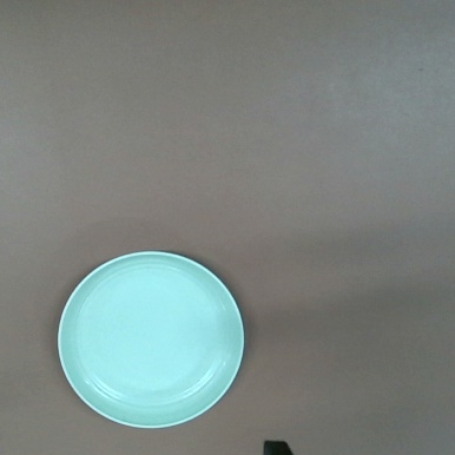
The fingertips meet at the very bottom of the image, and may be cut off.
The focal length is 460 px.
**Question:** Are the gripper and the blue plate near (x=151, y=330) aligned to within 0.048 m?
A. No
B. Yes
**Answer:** B

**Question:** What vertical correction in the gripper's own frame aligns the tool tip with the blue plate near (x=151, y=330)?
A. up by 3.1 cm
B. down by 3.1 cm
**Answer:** B

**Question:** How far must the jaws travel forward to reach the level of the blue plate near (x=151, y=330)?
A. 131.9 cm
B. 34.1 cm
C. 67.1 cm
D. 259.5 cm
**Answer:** B

